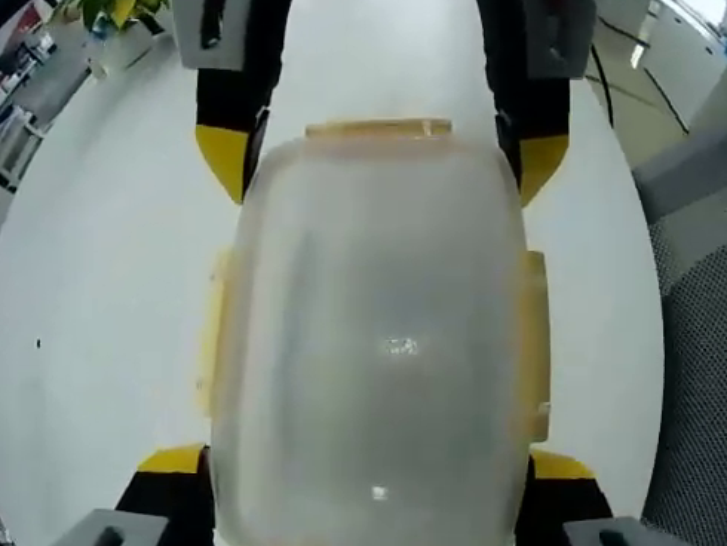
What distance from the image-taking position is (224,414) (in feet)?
0.36

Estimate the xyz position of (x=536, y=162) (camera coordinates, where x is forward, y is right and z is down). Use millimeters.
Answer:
(93, 60, -40)

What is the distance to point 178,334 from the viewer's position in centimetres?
18.5

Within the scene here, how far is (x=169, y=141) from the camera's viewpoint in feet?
0.86

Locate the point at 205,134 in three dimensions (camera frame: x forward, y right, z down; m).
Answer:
(0.088, -0.052, -0.047)

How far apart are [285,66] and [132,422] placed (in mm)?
354

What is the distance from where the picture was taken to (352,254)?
137 mm

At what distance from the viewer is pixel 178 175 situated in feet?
0.78

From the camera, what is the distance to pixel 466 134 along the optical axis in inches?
8.14

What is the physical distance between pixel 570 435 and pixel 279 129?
295mm

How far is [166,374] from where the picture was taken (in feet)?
0.58

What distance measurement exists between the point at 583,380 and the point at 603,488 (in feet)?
0.25

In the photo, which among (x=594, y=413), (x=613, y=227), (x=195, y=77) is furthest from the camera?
(x=195, y=77)

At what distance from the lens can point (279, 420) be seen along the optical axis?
115 mm

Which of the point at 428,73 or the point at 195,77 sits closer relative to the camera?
the point at 428,73

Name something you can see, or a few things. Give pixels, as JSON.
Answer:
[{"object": "white tabletop", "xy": [92, 310]}, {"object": "clear plastic food container", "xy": [374, 370]}]

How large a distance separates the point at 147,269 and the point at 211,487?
0.20 meters

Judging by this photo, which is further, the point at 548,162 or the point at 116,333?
the point at 116,333
